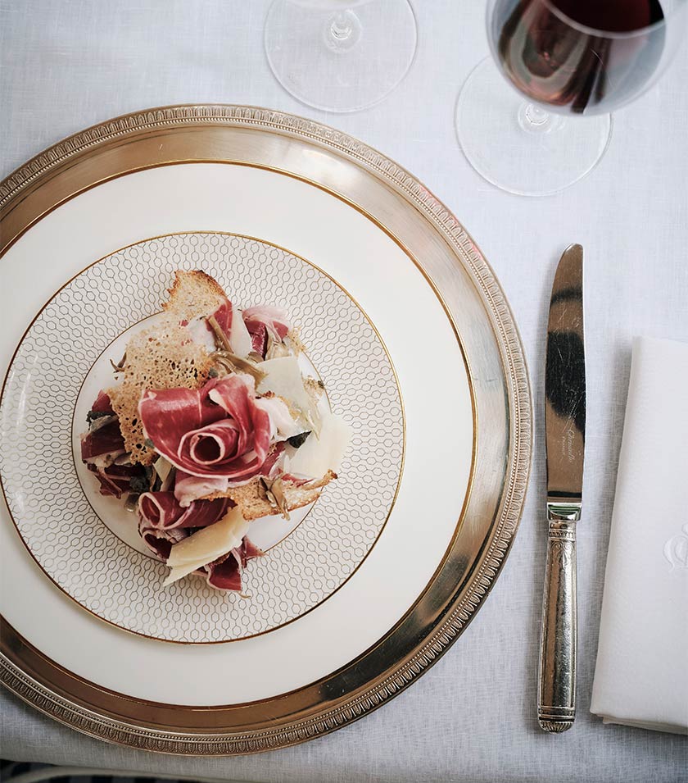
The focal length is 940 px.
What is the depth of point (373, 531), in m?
0.50
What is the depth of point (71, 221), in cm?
51.6
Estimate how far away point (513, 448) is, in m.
0.51
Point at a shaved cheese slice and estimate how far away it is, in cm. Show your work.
Pixel: (210, 541)
Edge pixels: (168, 565), (246, 521)
Apparent size = √((246 − 168)² + (565 − 521)²) = 90 px
True size ≈ 4.3 cm
Depth = focal length × true size ÷ apparent size = 940 × 4.3 ÷ 90 = 44.9 cm
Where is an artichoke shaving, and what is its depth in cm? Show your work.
Pixel: (237, 365)
Edge pixels: (211, 353), (264, 376)
Apparent size = √((264 − 211)² + (376 − 353)²) = 58 px
True size ≈ 2.7 cm
Depth = focal length × true size ÷ apparent size = 940 × 2.7 ÷ 58 = 43.8 cm
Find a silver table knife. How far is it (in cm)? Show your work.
Pixel: (563, 493)
Edge pixels: (557, 730), (573, 244)
Apparent size = √((573 − 557)² + (730 − 244)²) = 486 px
True size ≈ 26.4 cm
Depth = focal length × true size ÷ apparent size = 940 × 26.4 ÷ 486 = 51.1 cm
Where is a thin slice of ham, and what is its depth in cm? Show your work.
Pixel: (209, 428)
Edge pixels: (138, 410), (269, 443)
Apparent size = √((269 − 138)² + (443 − 410)²) = 135 px
True size ≈ 5.8 cm
Depth = focal length × true size ÷ apparent size = 940 × 5.8 ÷ 135 = 40.4 cm
